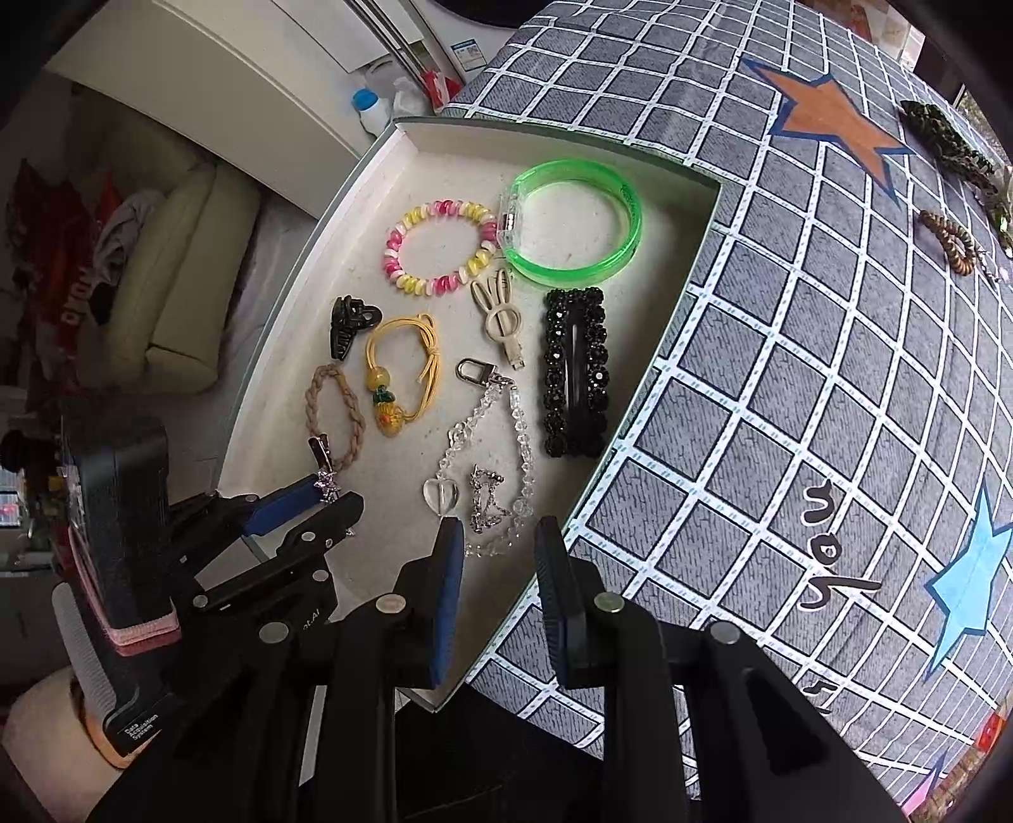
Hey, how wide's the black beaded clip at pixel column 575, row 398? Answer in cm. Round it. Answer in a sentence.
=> The estimated width of the black beaded clip at pixel column 575, row 398 is 3 cm.
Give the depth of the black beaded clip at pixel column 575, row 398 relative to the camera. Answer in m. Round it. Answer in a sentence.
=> From the viewpoint of this photo, the black beaded clip at pixel column 575, row 398 is 0.17 m away.
